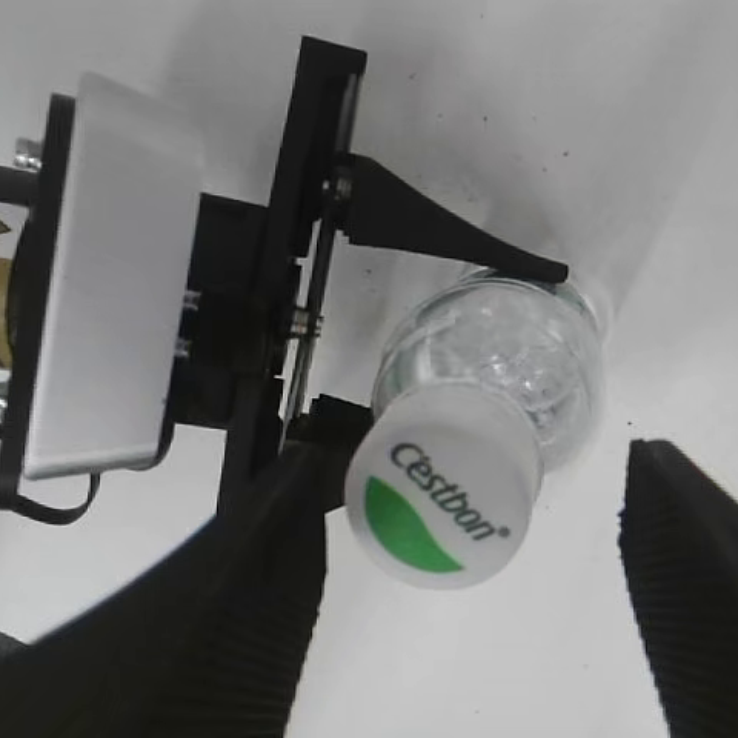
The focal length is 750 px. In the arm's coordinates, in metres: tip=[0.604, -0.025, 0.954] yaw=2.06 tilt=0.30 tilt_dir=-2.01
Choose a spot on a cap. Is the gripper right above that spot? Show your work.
Cap: at (442, 485)
Going straight down, the gripper lands at: (476, 499)
Offset right in the image ≈ -0.006 m
Offset up in the image ≈ 0.002 m
Image right, in the arm's axes = (cos(yaw), sin(yaw)) = (cos(2.06), sin(2.06)) = (-0.470, 0.883)
Image up, in the arm's axes = (-sin(yaw), cos(yaw)) = (-0.883, -0.470)
Move = offset right × image right + offset up × image up = -0.006 × (-0.470, 0.883) + 0.002 × (-0.883, -0.470) = (0.001, -0.006) m
Goal = tip + move = (0.604, -0.025) + (0.001, -0.006) = (0.605, -0.031) m
Distance to move = √(0.001² + (-0.006)²) = 0.006 m
Lined up (within 0.02 m)? 0.006 < 0.02, so yes
